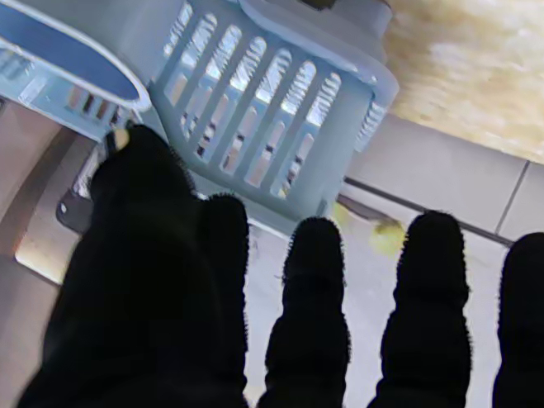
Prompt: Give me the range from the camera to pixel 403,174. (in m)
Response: 0.560 m

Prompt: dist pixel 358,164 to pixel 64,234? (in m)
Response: 0.487 m

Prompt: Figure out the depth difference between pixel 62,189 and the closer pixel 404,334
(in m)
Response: 0.673 m

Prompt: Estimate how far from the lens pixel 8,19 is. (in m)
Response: 0.328 m

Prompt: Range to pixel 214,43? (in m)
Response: 0.345 m

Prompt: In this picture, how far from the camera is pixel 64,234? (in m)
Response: 0.760 m

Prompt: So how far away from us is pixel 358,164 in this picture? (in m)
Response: 0.591 m

